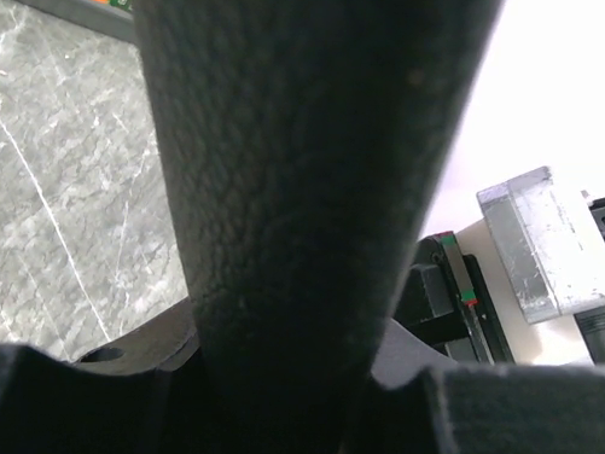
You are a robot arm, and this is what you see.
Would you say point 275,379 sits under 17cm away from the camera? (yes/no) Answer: Yes.
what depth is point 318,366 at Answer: About 7.0cm.
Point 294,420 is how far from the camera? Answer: About 7.8cm.
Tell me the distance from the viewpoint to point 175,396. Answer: About 6.6cm.
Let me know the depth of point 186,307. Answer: About 10.2cm.
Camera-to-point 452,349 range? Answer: About 17.0cm.
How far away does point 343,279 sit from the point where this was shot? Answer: About 5.9cm.
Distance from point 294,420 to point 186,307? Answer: About 3.6cm.
